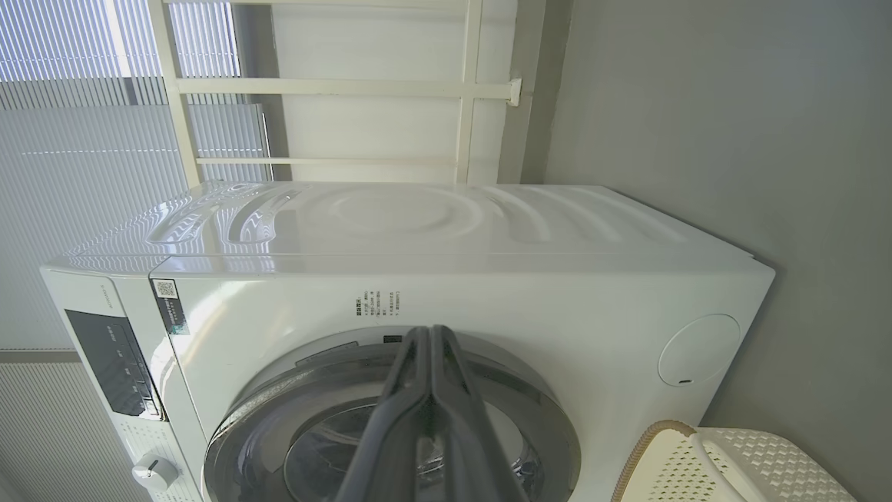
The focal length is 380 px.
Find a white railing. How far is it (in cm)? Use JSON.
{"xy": [465, 89], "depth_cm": 99.8}
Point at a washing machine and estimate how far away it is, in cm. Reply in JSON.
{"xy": [243, 302], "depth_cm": 34.6}
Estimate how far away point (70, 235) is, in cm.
120.2
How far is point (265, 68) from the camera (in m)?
0.985
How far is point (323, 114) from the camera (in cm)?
104.1
